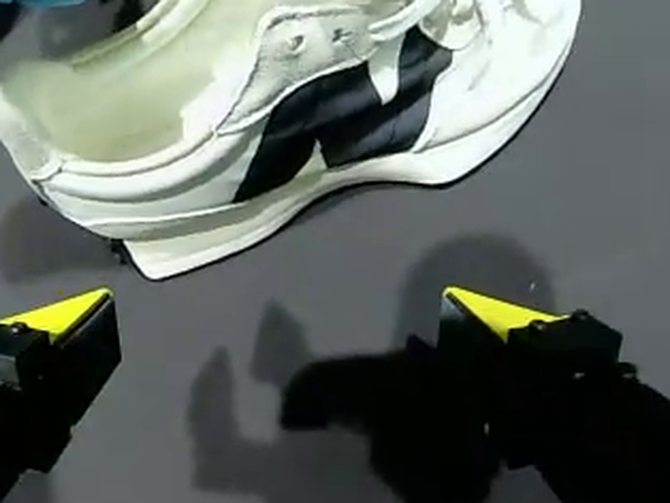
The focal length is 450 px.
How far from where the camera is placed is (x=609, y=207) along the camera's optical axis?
0.201 metres

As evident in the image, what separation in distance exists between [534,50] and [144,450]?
0.882 feet

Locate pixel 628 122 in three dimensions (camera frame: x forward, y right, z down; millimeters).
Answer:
(208, 167, -59)

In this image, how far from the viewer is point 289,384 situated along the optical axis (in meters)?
0.205

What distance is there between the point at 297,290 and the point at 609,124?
0.188 meters

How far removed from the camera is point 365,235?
21.7cm

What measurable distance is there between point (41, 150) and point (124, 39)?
0.063 metres

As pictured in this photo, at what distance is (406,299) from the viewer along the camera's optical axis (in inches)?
8.16

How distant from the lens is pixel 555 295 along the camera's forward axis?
19.7 cm

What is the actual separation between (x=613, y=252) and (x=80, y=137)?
243mm

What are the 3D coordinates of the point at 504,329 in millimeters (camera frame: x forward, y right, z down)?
(90, 35, 18)

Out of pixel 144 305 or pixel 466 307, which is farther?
pixel 144 305

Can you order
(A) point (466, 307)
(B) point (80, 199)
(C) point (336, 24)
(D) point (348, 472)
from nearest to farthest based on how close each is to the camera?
(A) point (466, 307), (C) point (336, 24), (B) point (80, 199), (D) point (348, 472)

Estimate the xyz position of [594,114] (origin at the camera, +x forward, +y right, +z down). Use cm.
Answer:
(21.3, 14.6, -6.5)

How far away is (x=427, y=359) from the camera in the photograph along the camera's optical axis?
0.199 m

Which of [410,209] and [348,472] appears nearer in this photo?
[348,472]

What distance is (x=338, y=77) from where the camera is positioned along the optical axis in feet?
0.472

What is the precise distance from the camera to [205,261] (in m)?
0.218

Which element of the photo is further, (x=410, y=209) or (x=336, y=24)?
(x=410, y=209)

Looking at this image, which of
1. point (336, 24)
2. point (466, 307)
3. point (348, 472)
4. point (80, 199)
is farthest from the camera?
point (348, 472)

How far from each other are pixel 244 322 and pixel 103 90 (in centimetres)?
12.4

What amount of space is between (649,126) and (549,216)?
0.088m

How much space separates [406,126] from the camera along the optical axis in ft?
0.594
